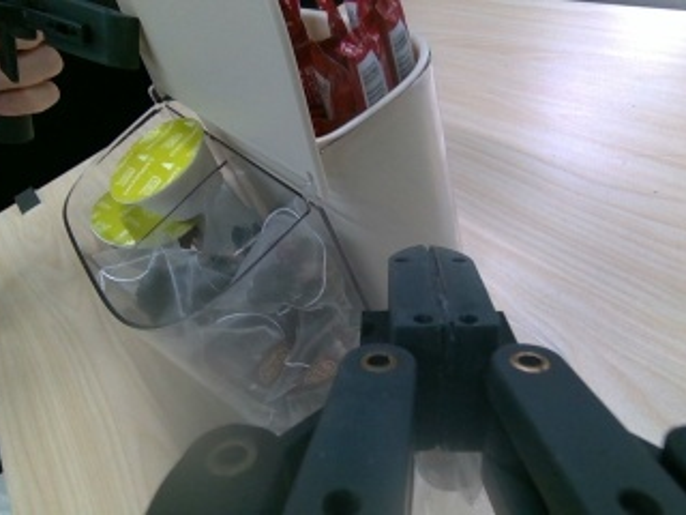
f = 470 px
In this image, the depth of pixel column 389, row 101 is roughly 16 cm.
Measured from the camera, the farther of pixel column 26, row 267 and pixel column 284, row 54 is pixel column 26, row 267.
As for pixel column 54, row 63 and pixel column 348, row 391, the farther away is pixel column 54, row 63.
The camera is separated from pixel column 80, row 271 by 40 cm.
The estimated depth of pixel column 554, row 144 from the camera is 32 cm.
